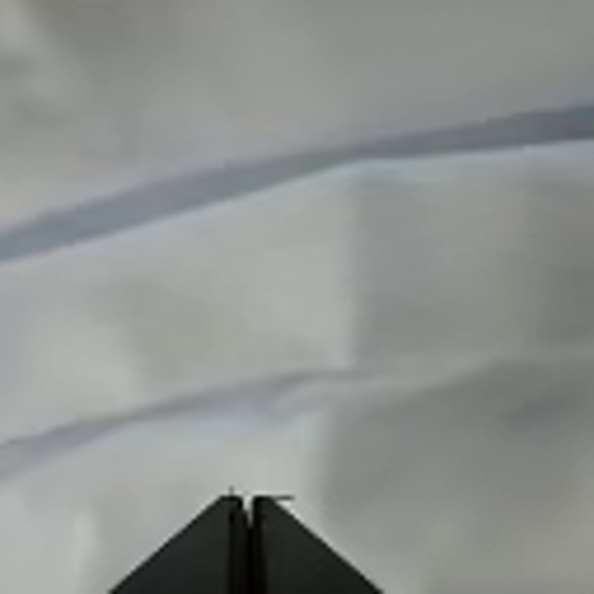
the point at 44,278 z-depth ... 0.234 metres
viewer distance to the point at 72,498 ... 0.243 metres
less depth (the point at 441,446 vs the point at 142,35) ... the point at 142,35
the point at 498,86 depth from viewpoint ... 0.321 metres
